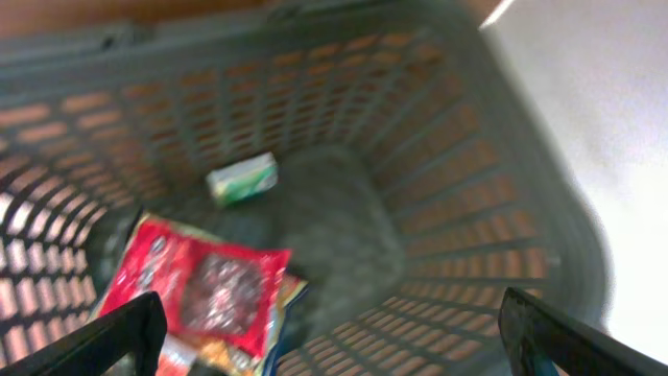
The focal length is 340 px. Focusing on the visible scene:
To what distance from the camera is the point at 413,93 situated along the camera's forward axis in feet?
1.142

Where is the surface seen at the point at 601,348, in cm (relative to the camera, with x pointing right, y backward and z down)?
(5.0, -6.3, 3.0)

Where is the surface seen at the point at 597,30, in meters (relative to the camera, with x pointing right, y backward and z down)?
(0.366, -0.468, -0.220)

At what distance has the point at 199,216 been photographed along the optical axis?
42.2cm

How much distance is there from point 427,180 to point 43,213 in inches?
14.73

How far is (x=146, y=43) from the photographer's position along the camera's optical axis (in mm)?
206

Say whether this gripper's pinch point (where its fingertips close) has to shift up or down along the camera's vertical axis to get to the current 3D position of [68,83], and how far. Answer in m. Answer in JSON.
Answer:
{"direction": "up", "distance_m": 0.099}

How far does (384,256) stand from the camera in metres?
0.466

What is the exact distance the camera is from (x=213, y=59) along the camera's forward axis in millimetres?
238

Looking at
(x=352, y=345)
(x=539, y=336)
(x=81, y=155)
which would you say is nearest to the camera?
(x=539, y=336)

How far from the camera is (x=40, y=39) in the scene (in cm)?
19.0

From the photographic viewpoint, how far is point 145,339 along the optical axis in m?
0.088

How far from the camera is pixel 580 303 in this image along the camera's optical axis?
23.5 cm

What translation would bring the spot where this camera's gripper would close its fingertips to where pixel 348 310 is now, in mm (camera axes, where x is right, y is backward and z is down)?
(17, -338, 122)

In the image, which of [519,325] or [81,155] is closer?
[519,325]

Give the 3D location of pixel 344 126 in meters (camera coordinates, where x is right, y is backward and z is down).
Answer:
(0.012, -0.445, -0.081)

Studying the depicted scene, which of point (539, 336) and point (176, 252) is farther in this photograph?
point (176, 252)

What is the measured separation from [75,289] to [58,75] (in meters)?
0.226

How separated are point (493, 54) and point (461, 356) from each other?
0.233 meters

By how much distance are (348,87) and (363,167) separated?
0.534 feet

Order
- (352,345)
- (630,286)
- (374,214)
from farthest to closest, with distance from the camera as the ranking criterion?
1. (630,286)
2. (374,214)
3. (352,345)

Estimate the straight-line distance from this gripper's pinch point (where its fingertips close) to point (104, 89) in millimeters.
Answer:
222

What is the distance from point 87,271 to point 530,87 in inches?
27.29

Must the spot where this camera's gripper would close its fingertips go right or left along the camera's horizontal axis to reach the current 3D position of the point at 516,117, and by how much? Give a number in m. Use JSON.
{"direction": "right", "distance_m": 0.142}

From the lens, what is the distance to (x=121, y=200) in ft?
1.229

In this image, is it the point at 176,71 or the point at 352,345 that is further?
the point at 352,345

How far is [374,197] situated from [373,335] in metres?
0.197
